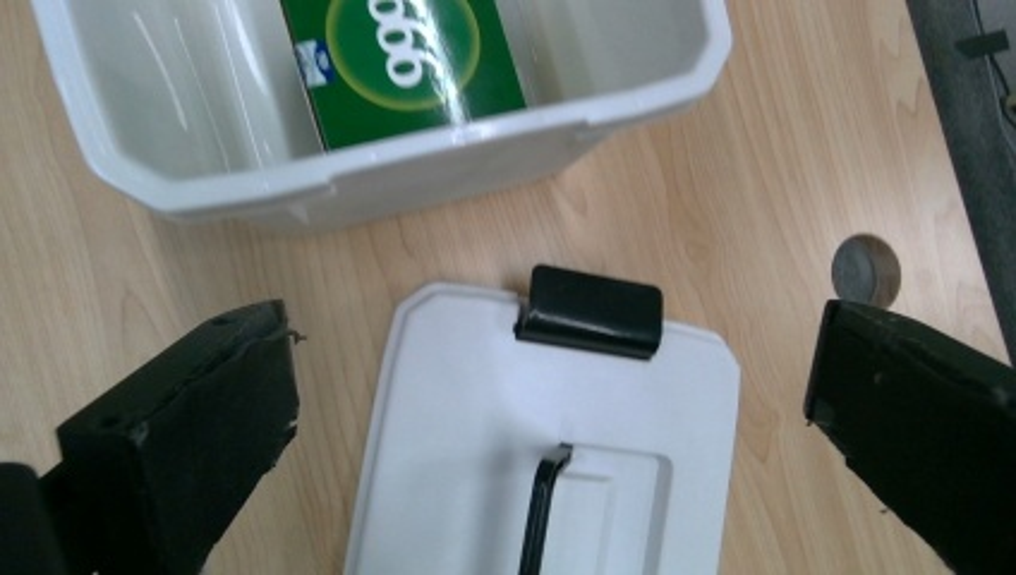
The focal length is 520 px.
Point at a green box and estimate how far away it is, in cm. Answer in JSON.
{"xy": [408, 68], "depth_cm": 18.5}
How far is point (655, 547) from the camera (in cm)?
25.3
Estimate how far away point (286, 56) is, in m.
0.255
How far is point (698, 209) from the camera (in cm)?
29.4
